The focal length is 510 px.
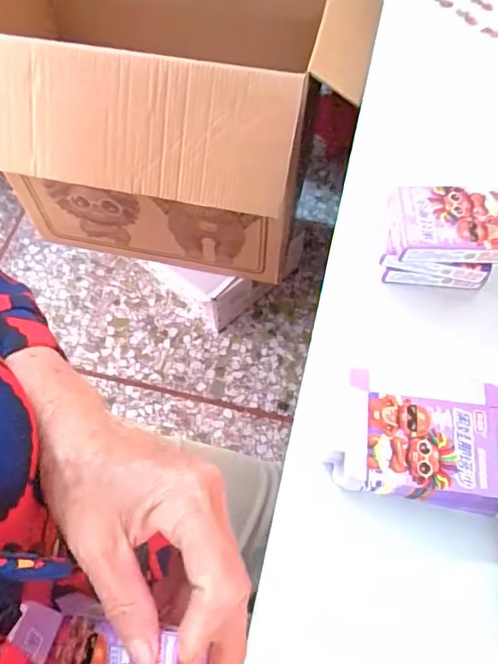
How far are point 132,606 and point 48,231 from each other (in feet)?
3.22

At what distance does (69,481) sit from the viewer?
21.4cm

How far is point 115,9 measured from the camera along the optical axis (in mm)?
930

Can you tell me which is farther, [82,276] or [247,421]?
[82,276]

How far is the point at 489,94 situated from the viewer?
61.9cm

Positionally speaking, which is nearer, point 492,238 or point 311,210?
point 492,238

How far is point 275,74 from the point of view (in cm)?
63.6

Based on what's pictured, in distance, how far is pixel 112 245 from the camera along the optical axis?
1040mm

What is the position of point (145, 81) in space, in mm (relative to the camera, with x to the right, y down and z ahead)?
(-131, -313, 658)

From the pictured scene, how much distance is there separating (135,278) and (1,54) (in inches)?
23.89

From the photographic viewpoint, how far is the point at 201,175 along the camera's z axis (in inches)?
27.33

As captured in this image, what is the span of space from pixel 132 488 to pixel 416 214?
0.34 m

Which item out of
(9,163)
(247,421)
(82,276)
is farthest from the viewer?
(82,276)

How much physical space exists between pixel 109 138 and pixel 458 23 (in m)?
0.45

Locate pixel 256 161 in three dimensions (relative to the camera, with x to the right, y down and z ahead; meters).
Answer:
(0.009, -0.220, 0.683)

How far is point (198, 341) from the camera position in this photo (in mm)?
1152

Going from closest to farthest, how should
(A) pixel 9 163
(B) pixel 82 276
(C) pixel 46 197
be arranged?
(A) pixel 9 163, (C) pixel 46 197, (B) pixel 82 276

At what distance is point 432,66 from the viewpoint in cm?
64.9

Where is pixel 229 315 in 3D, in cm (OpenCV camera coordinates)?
(-4.5, -3.5, 115.7)

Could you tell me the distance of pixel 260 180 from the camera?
2.266ft

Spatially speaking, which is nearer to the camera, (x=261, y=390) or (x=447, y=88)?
(x=447, y=88)

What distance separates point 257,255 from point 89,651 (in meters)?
0.81

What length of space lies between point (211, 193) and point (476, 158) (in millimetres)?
323
